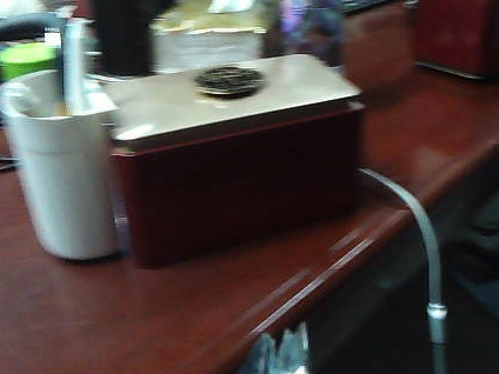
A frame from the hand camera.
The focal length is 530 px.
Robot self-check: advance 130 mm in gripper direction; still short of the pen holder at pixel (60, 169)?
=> Yes
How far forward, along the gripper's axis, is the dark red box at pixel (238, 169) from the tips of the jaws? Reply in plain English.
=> About 204 mm along the axis.
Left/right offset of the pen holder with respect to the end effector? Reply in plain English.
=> Roughly 142 mm left for the pen holder.
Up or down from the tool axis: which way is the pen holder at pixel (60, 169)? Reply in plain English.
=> The gripper should go down.
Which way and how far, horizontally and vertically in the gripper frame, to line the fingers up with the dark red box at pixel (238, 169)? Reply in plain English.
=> Shift 46 mm left and 103 mm down.
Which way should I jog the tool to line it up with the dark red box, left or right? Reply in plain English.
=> Left.
